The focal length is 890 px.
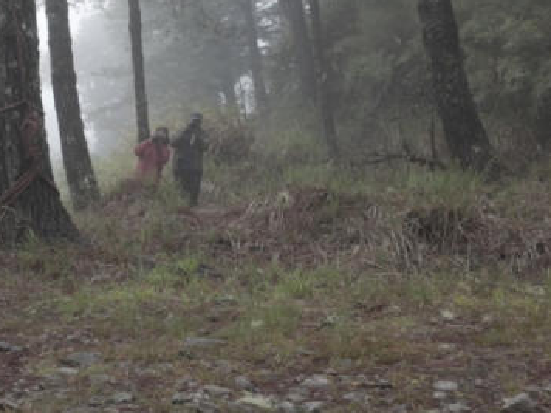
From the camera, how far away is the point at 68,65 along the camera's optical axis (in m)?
12.9

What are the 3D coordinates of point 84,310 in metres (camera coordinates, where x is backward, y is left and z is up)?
(-5.11, 1.10, -0.60)

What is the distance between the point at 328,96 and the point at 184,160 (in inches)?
330

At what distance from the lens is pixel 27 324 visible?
4.80 m

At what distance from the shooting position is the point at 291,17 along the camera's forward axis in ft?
76.2

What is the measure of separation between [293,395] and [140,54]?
45.1 ft

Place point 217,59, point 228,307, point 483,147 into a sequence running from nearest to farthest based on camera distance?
1. point 228,307
2. point 483,147
3. point 217,59

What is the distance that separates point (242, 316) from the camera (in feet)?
16.4

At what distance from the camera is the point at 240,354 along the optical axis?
4.13 meters

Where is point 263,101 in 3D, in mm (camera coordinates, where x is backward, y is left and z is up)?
(-25583, 355, 2992)

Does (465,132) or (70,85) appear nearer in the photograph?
(465,132)

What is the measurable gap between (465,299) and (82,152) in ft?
24.7

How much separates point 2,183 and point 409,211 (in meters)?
3.16

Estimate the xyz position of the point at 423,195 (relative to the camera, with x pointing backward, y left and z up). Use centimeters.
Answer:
(-826, -127, 11)

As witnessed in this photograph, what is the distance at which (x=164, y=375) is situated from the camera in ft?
12.3

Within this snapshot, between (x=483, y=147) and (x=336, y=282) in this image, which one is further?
(x=483, y=147)

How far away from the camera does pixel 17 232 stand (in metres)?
6.52

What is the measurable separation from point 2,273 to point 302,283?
2065 mm

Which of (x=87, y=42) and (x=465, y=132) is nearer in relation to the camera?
(x=465, y=132)

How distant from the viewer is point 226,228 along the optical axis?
315 inches

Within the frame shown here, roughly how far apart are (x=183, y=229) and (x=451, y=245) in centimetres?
232

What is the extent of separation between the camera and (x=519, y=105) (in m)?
13.9

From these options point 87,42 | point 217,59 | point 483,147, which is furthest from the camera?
point 87,42
